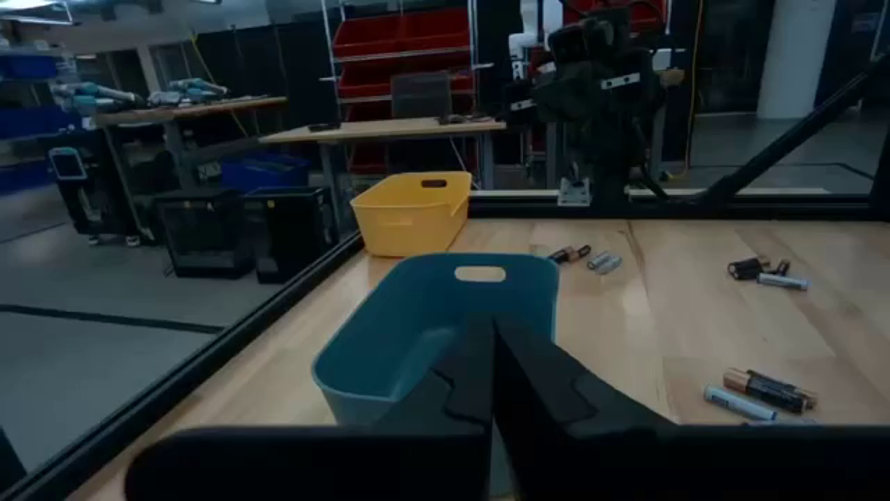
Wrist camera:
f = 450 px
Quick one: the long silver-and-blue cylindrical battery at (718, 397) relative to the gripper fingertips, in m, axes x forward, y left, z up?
(0.214, -0.186, -0.084)
